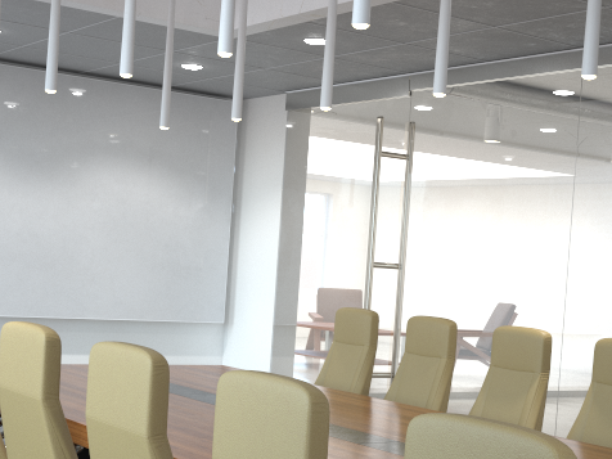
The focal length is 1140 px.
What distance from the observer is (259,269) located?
40.9 feet

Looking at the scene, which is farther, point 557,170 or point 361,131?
point 361,131

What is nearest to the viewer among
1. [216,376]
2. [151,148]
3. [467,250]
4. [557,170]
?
[216,376]

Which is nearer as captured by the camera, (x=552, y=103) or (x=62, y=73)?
(x=552, y=103)

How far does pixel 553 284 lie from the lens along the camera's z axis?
901cm

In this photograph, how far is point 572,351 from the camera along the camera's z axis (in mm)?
8799

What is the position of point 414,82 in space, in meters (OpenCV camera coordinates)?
(0.99, -1.33, 10.51)

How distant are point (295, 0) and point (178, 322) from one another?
519 centimetres

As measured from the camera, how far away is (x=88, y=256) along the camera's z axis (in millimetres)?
11728

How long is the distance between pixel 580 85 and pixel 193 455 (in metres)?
5.50

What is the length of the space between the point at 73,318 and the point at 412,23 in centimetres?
508

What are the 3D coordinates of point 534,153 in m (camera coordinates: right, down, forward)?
(1.84, -0.61, 9.29)

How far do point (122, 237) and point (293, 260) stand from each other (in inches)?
71.4

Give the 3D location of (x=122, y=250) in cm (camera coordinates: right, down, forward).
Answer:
(-193, 22, 1196)

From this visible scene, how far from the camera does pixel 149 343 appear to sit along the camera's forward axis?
12.4 metres

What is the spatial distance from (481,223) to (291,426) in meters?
7.11

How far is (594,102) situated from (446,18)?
124 inches

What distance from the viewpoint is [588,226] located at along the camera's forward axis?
8.78 meters

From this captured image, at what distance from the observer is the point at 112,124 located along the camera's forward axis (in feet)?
39.0

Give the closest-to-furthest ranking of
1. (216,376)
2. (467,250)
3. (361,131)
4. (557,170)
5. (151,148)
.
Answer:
(216,376) < (557,170) < (467,250) < (361,131) < (151,148)

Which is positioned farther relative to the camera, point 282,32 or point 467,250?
point 467,250

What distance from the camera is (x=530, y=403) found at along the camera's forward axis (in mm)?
6674

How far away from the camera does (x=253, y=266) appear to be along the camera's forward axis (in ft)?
41.2
